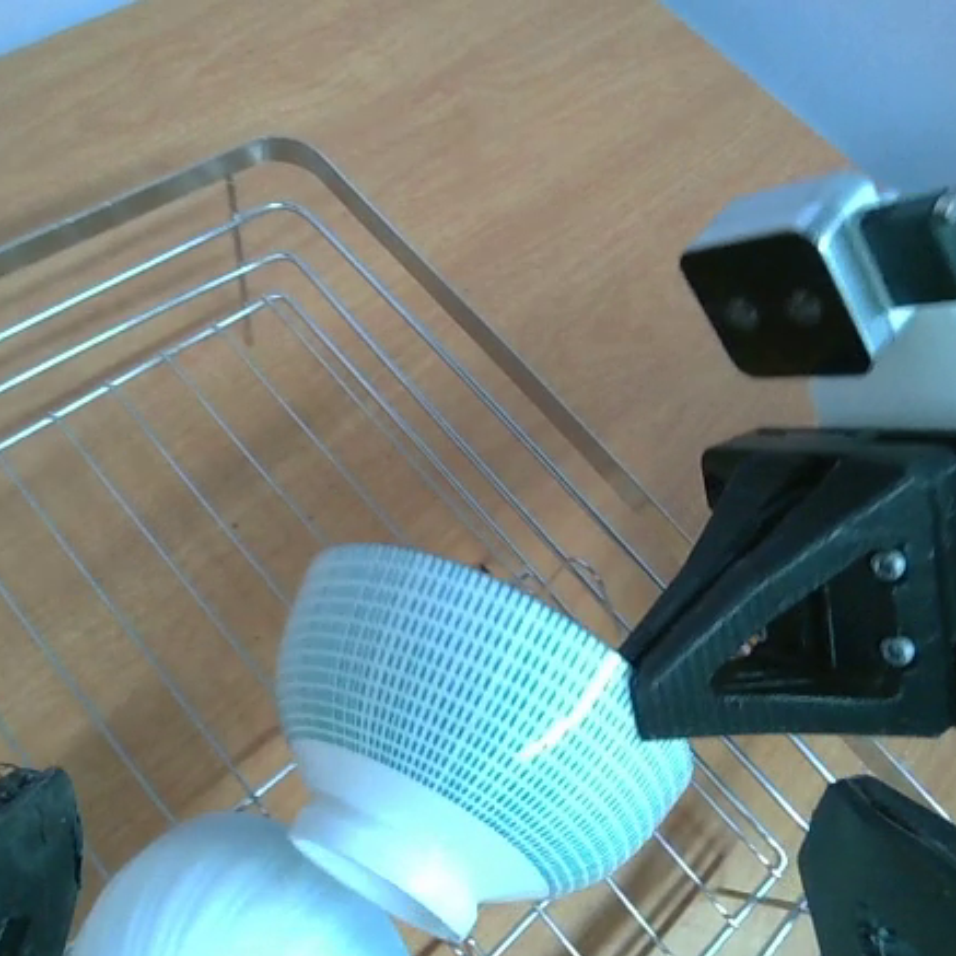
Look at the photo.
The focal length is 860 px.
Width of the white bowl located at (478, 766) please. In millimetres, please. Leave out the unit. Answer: 95
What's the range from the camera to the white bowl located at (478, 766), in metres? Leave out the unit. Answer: 0.178
